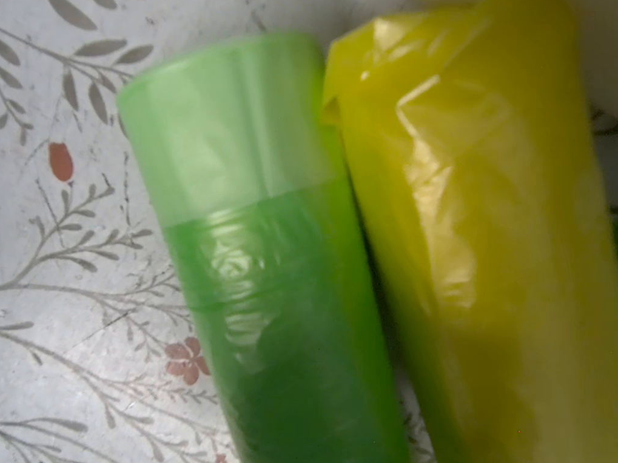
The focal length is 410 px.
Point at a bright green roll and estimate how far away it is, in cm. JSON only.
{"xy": [239, 157], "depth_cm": 7.2}
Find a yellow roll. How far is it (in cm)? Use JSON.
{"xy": [453, 97], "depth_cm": 6.6}
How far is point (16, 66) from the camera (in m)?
0.106
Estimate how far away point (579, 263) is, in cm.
7.5
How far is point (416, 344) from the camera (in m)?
0.085
